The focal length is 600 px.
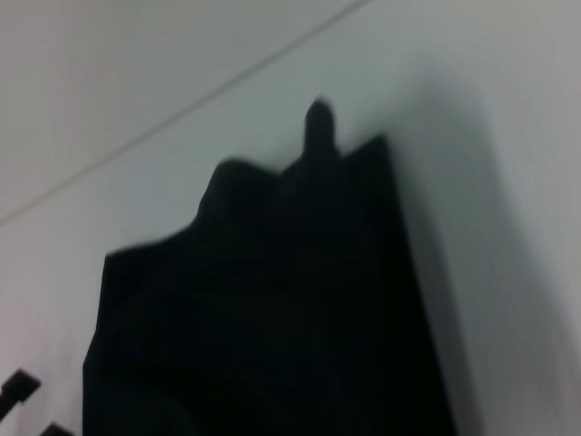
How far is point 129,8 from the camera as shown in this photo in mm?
544

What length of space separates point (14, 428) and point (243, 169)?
0.981 feet

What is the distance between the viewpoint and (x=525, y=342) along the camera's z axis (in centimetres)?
23.7

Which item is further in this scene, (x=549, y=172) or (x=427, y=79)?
(x=427, y=79)

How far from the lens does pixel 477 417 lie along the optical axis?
0.797 feet

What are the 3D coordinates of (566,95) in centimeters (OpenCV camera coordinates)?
(11.5, -5.1, 25.3)

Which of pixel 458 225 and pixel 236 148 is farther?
pixel 236 148

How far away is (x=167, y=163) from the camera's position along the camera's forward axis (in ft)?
1.442

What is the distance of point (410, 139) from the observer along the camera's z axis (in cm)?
30.0

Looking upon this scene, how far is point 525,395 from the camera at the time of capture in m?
0.232

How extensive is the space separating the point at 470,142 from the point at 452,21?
0.069 metres

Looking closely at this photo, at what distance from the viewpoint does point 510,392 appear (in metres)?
0.236

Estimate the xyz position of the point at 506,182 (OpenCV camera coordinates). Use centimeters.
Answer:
(9.3, -1.5, 26.0)

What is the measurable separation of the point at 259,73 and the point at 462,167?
17.2cm

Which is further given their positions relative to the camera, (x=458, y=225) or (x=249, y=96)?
(x=249, y=96)

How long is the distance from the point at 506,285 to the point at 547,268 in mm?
17

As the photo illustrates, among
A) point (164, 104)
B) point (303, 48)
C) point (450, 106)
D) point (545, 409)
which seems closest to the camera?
point (545, 409)

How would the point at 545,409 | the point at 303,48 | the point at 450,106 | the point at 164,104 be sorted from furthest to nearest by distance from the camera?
the point at 164,104
the point at 303,48
the point at 450,106
the point at 545,409

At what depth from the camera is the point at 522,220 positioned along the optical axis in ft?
0.823

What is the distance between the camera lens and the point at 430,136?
292mm

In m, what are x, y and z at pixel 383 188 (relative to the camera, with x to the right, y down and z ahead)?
(0.047, -0.015, 0.301)

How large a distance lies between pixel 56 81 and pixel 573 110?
0.507m

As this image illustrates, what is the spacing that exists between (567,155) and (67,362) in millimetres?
372
